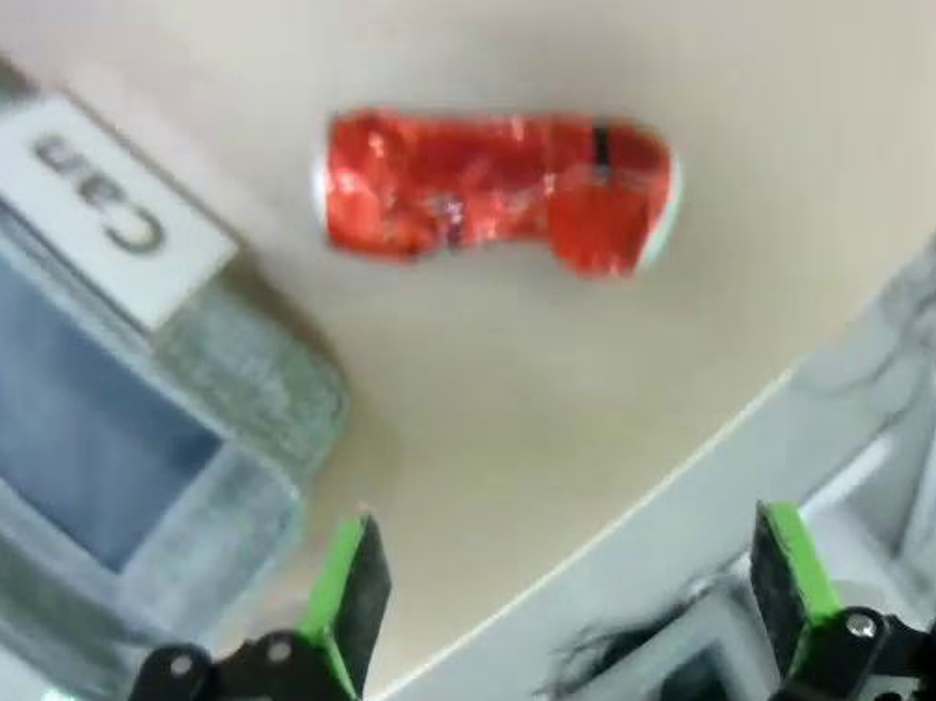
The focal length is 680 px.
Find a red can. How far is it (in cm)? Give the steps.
Position in the image: (490, 188)
Edge pixels: (323, 175), (674, 203)
Apparent span = sqrt((674 - 323)**2 + (203 - 175)**2) = 352 px
True span ~ 12.1 cm
Distance = focal length * true span / apparent span = 680 * 12.1 / 352 = 23.4 cm
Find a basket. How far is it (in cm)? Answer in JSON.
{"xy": [231, 417], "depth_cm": 20.7}
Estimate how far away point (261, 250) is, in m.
0.265
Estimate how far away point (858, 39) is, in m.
0.261
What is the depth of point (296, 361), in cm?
25.4
